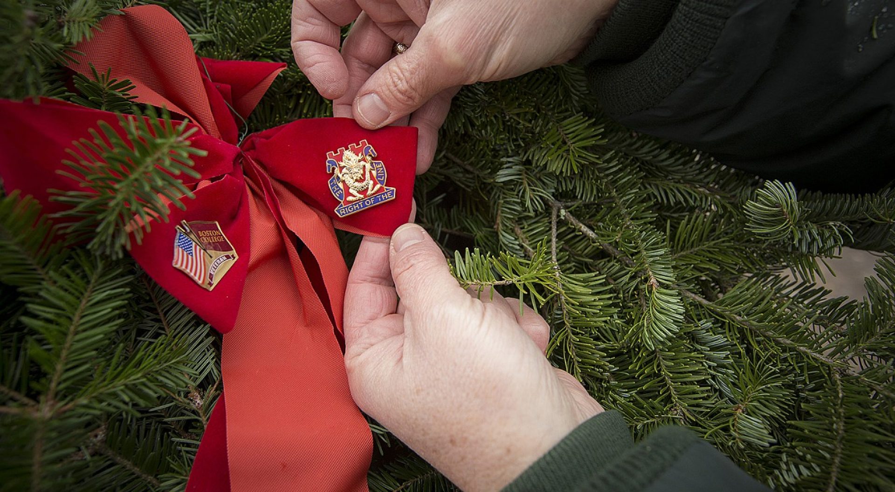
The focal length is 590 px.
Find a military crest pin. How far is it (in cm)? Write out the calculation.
Location: (357, 179)
Endpoints: (348, 146), (366, 208)
Size in pixels = √((366 − 348)² + (208 − 146)²) = 65 px
Actual size ≈ 2.8 cm
Depth = focal length × actual size ÷ size in pixels = 590 × 2.8 ÷ 65 = 25.4 cm
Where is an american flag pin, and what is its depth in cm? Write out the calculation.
Location: (202, 252)
Endpoints: (182, 221), (220, 279)
Size in pixels = √((220 − 182)² + (279 − 221)²) = 69 px
Actual size ≈ 2.5 cm
Depth = focal length × actual size ÷ size in pixels = 590 × 2.5 ÷ 69 = 21.4 cm
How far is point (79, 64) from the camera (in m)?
0.215
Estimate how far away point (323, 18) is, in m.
0.267
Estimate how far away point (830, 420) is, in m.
0.222
